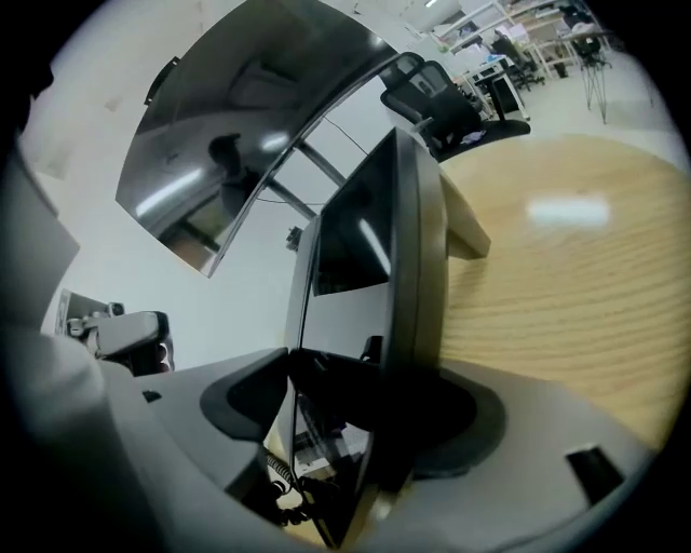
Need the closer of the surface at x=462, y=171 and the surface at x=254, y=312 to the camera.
I'd say the surface at x=462, y=171.
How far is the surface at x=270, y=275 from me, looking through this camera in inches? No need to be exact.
Approximately 32 in.
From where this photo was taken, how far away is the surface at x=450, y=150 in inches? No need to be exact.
The camera is 28 in from the surface at x=450, y=150.
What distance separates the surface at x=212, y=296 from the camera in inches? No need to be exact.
It's about 28 in away.
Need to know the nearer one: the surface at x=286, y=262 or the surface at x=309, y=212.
The surface at x=309, y=212 is closest.
